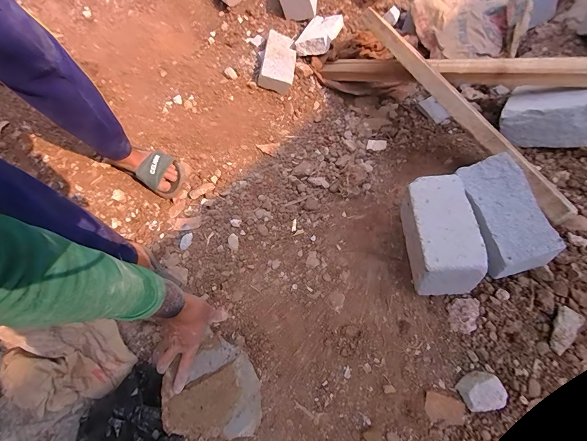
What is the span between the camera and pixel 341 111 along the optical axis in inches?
38.86

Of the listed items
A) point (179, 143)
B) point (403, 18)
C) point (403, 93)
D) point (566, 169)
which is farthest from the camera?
point (403, 18)

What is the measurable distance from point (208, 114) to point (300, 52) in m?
0.373

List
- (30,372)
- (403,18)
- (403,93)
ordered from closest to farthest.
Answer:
(30,372), (403,93), (403,18)

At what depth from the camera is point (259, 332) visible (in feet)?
2.152

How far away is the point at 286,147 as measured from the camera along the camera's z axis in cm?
93.0

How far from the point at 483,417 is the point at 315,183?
2.002ft

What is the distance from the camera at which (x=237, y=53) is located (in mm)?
1031

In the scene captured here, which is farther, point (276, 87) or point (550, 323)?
point (276, 87)

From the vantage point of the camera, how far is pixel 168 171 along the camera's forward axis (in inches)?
33.69

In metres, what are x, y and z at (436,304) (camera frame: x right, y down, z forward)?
(0.287, 0.168, 0.594)

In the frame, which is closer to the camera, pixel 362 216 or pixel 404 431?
pixel 404 431

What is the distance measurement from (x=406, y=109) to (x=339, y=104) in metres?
0.223

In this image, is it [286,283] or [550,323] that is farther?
[286,283]

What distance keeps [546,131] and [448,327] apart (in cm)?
54.7

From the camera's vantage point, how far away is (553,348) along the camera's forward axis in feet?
1.651

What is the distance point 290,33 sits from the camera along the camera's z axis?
42.66 inches

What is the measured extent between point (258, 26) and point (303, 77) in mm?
279

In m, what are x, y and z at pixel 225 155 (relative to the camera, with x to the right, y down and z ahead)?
(-0.209, -0.200, 0.914)

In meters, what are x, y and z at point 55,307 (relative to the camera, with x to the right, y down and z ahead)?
(-0.229, 0.083, 0.285)

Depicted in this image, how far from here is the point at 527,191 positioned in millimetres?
543

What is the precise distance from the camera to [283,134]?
950 mm

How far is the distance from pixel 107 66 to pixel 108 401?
1.020 m
